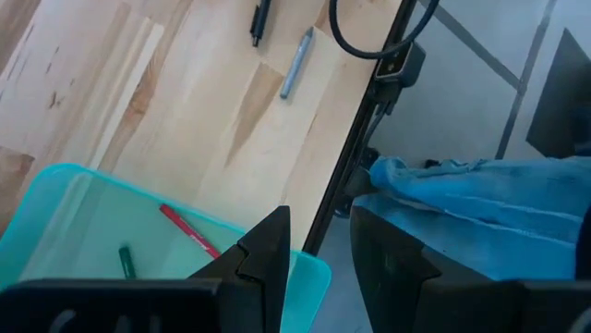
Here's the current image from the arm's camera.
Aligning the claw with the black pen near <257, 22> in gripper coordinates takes 5 centimetres to the left and 9 centimetres up.
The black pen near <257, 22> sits 27 centimetres from the gripper's fingertips.
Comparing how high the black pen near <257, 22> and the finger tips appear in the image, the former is higher.
